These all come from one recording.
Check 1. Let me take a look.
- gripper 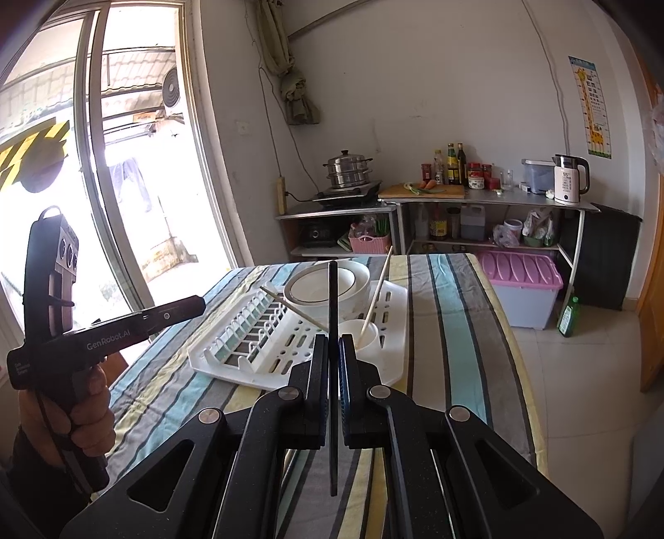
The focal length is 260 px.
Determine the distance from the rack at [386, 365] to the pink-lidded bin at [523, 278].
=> Around 114.0 centimetres, point to point.
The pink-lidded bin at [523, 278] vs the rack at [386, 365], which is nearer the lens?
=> Looks like the rack.
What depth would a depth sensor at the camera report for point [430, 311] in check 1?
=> It's 42.5 centimetres away.
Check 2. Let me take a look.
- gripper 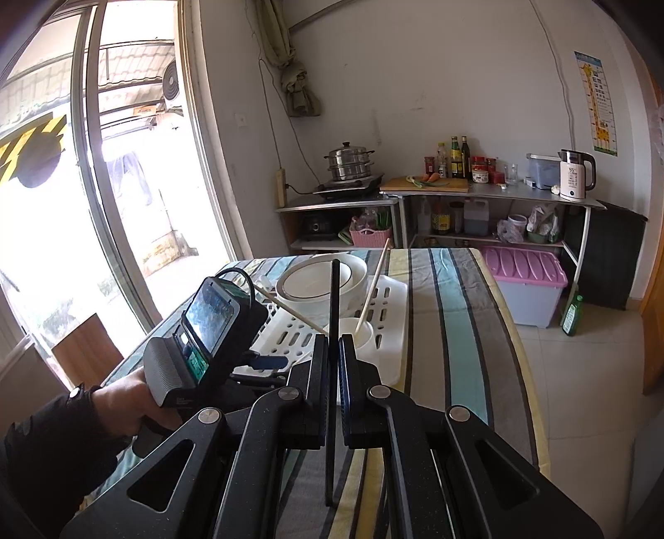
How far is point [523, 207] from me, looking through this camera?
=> I'd say 116.8 centimetres.
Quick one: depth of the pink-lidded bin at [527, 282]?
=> Roughly 94.5 centimetres from the viewpoint.
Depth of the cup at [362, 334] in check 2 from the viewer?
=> Maybe 29.7 centimetres.
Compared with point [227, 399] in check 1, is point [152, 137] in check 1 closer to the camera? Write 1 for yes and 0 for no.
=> 0
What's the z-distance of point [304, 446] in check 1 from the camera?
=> Somewhere near 6.5 centimetres.
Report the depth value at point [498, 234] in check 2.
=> It's roughly 121.6 centimetres from the lens.
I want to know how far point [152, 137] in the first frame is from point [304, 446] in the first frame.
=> Somewhere around 359.8 centimetres.
